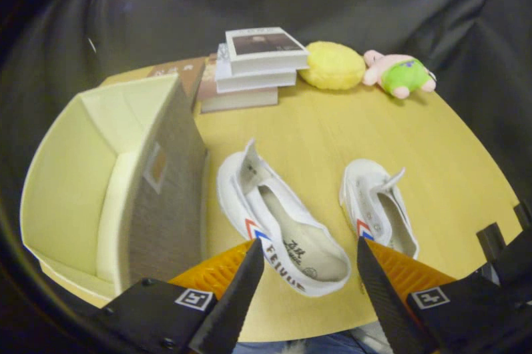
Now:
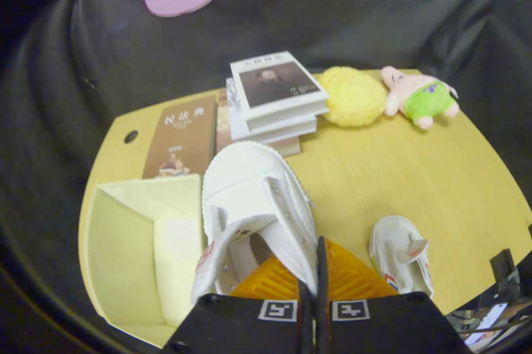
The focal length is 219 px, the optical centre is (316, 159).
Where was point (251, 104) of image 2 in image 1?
[238, 53]
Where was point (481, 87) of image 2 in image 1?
[463, 85]
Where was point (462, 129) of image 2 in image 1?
[440, 109]
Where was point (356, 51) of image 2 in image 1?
[343, 37]
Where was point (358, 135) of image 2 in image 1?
[335, 98]
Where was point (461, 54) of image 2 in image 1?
[445, 51]
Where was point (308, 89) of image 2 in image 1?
[292, 48]
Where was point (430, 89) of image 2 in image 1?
[407, 64]
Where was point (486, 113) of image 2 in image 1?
[467, 110]
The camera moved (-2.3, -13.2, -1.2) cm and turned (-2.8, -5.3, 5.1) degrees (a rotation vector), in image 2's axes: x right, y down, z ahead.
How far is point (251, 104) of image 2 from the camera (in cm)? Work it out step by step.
In image 1: (238, 53)
Lens distortion: too large to triangulate
Depth by eye ≈ 39.7 cm
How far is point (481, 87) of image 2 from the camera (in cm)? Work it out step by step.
In image 1: (463, 85)
Lens distortion: too large to triangulate
Depth by eye ≈ 75.4 cm
